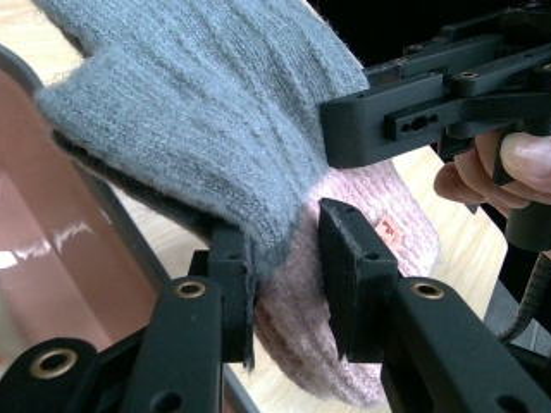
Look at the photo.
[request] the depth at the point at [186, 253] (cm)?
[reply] 27.3 cm
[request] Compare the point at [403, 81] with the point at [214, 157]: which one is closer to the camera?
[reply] The point at [214, 157]
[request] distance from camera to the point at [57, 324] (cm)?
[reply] 20.1 cm
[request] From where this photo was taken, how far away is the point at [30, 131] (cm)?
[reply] 18.4 cm
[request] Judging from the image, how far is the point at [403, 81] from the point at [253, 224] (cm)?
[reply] 7.5 cm
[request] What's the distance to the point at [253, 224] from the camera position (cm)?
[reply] 8.7 cm
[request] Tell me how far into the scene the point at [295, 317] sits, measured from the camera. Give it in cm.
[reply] 9.0 cm
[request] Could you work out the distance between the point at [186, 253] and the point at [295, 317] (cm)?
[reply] 19.6 cm
